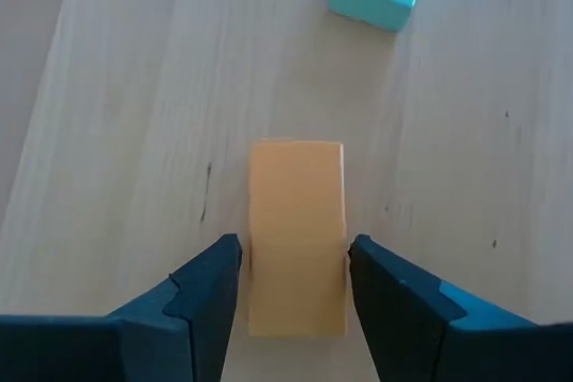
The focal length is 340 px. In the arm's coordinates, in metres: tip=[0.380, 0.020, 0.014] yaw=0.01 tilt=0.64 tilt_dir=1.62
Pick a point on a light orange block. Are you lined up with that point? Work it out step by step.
Light orange block: at (297, 229)
Going straight down, the gripper lands at: (293, 254)
Error right in the picture ≈ 0.001 m
Error up in the picture ≈ 0.007 m
Picture right, in the arm's axes = (cos(yaw), sin(yaw)) = (cos(0.01), sin(0.01)) = (1.000, 0.010)
Picture up, in the arm's axes = (-sin(yaw), cos(yaw)) = (-0.010, 1.000)
Move = error right × picture right + error up × picture up = 0.001 × (1.000, 0.010) + 0.007 × (-0.010, 1.000) = (0.001, 0.007) m
Target = tip + move = (0.380, 0.020) + (0.001, 0.007) = (0.381, 0.027) m
Length of the move = √(0.001² + 0.007²) = 0.007 m
Lined up (within 0.02 m)? 0.007 < 0.02, so yes
